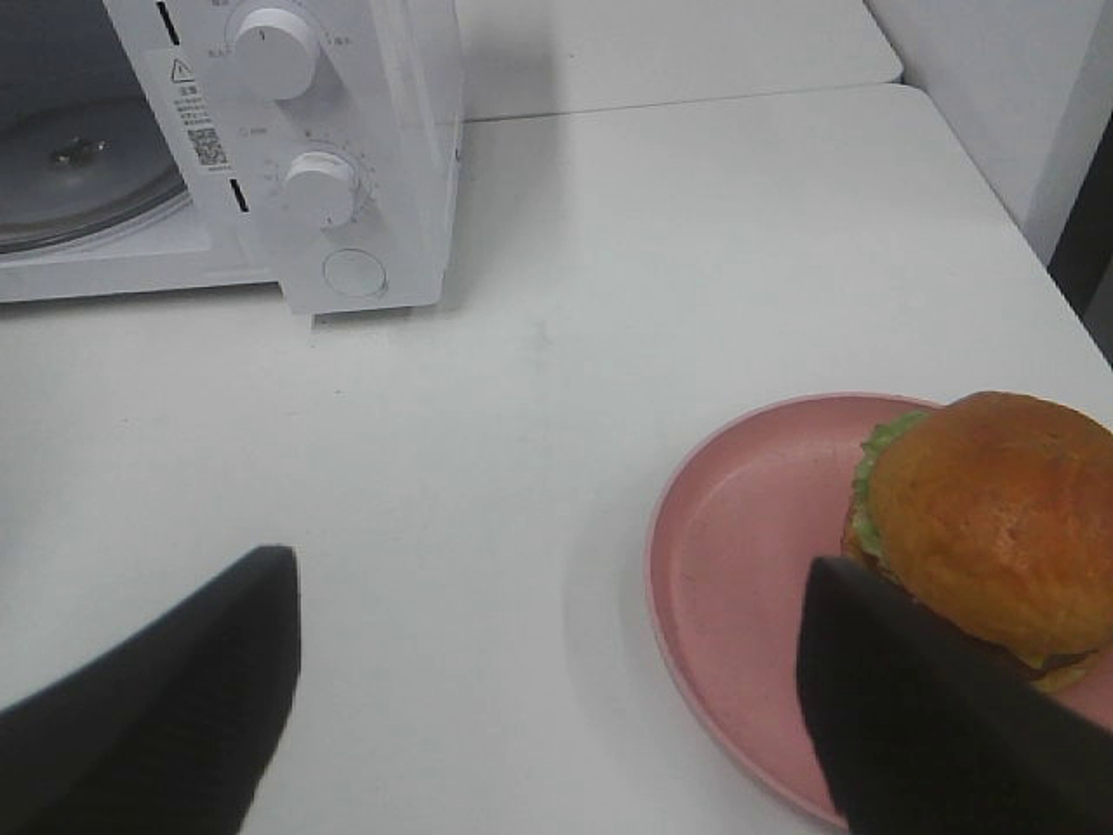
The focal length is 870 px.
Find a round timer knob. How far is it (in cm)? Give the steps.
Position in the image: (322, 183)
Endpoints: (321, 152), (321, 227)
Apparent span = 227 - 152 = 75 px
Physical span ≈ 3.8 cm
Depth = focal length · physical span / apparent span = 870 · 3.8 / 75 = 44.1 cm
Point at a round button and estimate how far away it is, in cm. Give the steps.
Position in the image: (275, 47)
Endpoints: (234, 44), (315, 62)
Apparent span = √((315 - 234)² + (62 - 44)²) = 83 px
Physical span ≈ 3.5 cm
Depth = focal length · physical span / apparent span = 870 · 3.5 / 83 = 36.7 cm
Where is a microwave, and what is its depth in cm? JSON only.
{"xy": [195, 143], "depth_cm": 43.8}
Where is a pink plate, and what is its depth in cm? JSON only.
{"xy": [755, 503], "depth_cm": 41.3}
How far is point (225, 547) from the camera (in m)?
0.434
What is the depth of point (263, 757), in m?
0.107
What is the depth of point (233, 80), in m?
0.414
